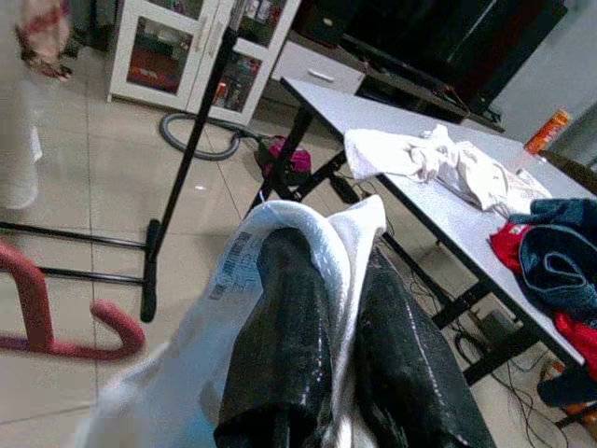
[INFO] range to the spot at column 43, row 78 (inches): 26.3
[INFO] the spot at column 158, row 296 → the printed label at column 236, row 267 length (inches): 43.4
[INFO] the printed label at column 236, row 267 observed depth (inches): 4.4
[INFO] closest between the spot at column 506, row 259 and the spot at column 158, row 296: spot at column 506, row 259
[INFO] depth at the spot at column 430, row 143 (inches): 31.0
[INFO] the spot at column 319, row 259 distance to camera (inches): 2.9
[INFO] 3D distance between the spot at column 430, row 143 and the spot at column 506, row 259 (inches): 11.7
